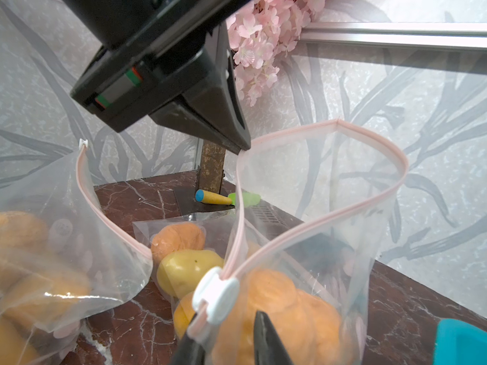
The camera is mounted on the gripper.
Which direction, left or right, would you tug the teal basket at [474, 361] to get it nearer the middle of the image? left
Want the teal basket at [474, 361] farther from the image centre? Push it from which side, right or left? left
